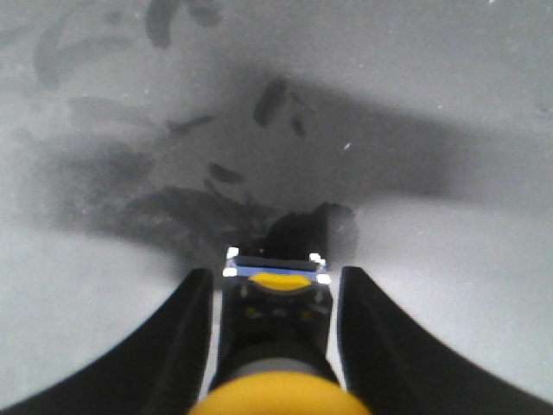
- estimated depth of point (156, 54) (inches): 5.1
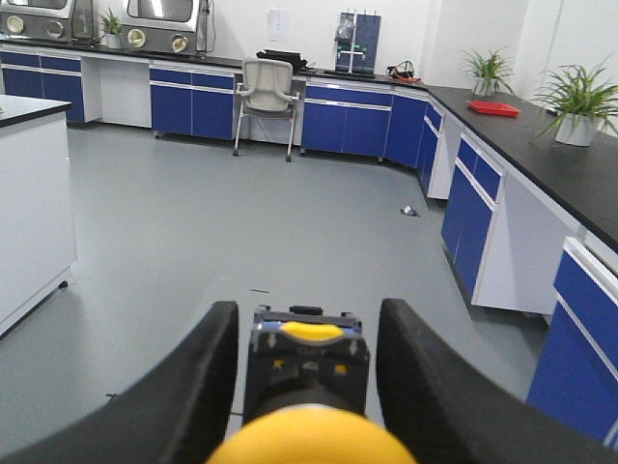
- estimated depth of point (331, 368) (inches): 4.2
